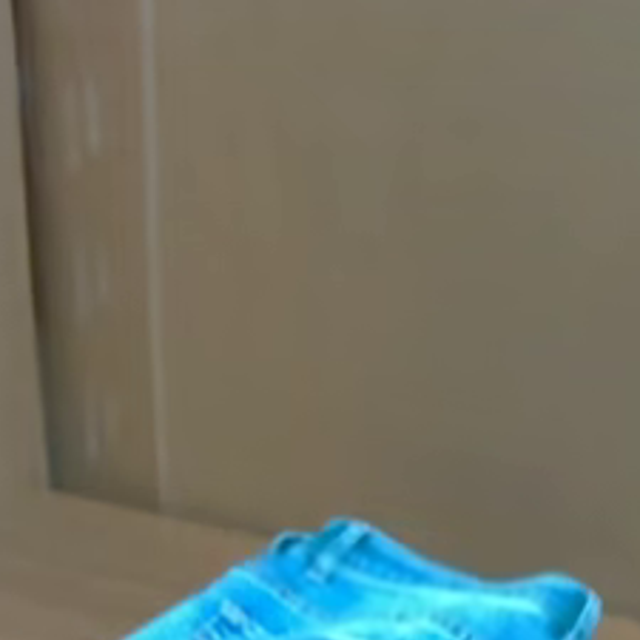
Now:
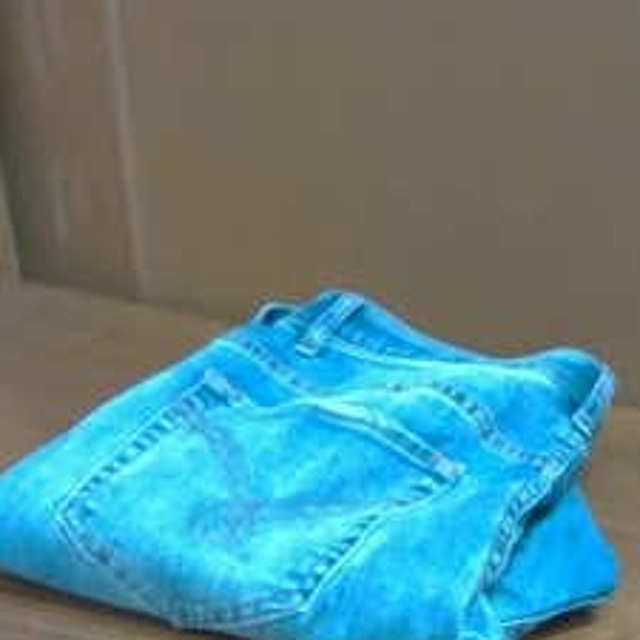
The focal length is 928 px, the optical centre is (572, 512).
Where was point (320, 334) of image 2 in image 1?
[328, 561]
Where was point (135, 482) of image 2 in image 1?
out of view
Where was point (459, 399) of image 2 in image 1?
[455, 631]
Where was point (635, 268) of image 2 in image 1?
[619, 492]
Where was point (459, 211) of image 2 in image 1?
[458, 440]
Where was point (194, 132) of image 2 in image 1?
[220, 366]
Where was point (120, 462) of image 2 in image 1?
out of view
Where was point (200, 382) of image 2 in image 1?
[218, 614]
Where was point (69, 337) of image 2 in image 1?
[92, 550]
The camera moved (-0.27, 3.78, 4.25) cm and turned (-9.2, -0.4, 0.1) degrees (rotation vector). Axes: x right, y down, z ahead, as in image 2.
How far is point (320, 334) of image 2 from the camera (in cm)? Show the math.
Match in image 1: (328, 561)
Lens distortion: small
Corrected for the turn = (328, 561) rotated by (9.2, 0.4, -0.1) degrees = (334, 412)
Parallax in y = 412 - 334 = 78 px
Pixels from centre = 412 - 512 = -100 px
Depth = (focal length * move down - pixels from centre * move ahead) / parallax = (928 * 3.78 - (-100) * 4.25) / 78 = (3507.84 - (-425)) / 78 = 3932.84 / 78 = 50.4 cm
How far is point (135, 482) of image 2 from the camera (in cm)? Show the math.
Match in image 1: out of view, so can't triangulate
Depth ≈ 37.4 cm
